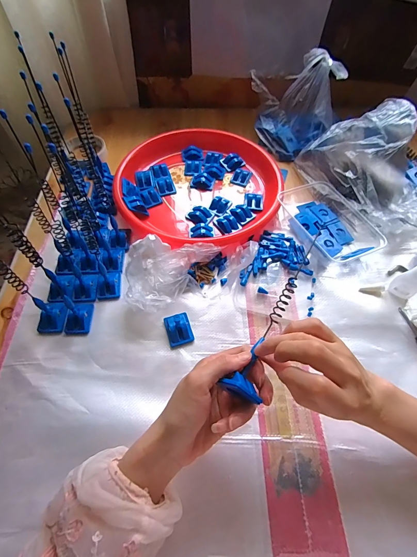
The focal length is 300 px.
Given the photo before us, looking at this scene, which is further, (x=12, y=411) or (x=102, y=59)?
(x=102, y=59)

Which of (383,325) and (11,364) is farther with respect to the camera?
(383,325)

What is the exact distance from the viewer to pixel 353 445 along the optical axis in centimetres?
34.5

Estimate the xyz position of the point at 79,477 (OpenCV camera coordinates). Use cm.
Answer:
(-11.3, 17.5, 26.2)

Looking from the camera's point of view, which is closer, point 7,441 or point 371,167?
point 7,441

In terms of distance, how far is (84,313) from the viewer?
41.5 centimetres

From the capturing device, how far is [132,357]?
39.6cm

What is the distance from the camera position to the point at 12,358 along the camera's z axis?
0.393 m

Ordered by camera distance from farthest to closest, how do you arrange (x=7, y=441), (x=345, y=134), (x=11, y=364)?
1. (x=345, y=134)
2. (x=11, y=364)
3. (x=7, y=441)

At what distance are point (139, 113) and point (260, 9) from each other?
13.10 inches

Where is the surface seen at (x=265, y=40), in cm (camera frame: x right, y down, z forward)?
(12.2, -51.2, 64.1)

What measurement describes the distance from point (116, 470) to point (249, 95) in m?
0.784

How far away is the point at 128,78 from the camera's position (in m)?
0.692

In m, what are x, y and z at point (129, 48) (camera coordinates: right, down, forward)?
(-0.173, -0.503, 0.653)

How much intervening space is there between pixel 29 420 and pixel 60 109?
604 mm

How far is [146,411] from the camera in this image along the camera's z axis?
361 millimetres

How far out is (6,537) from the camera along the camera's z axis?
29.7cm

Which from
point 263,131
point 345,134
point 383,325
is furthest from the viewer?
point 263,131

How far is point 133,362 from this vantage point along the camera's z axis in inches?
15.46

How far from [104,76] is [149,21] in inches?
5.82

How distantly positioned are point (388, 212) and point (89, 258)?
0.510 m

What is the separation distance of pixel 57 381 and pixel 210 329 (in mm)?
208

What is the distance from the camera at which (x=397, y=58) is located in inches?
25.77
